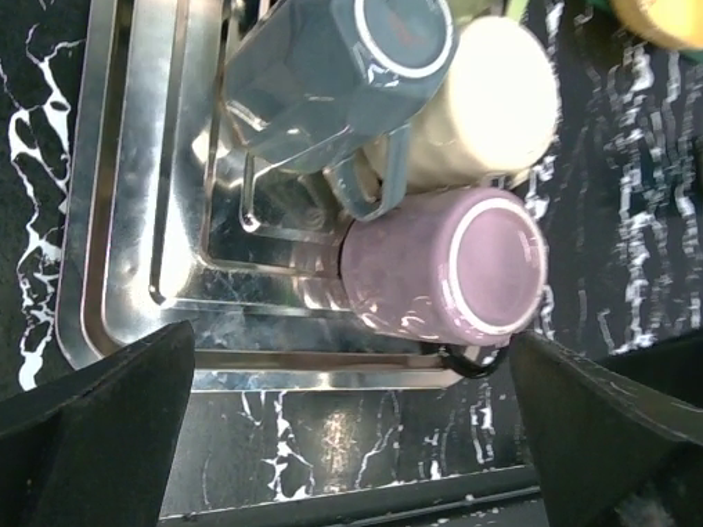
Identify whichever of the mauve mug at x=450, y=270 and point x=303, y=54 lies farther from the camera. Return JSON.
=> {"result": "mauve mug at x=450, y=270"}
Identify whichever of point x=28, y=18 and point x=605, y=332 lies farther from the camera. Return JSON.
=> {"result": "point x=605, y=332"}
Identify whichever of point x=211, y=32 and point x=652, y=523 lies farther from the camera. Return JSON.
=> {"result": "point x=211, y=32"}
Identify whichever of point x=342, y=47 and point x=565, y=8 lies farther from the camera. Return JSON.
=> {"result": "point x=565, y=8"}
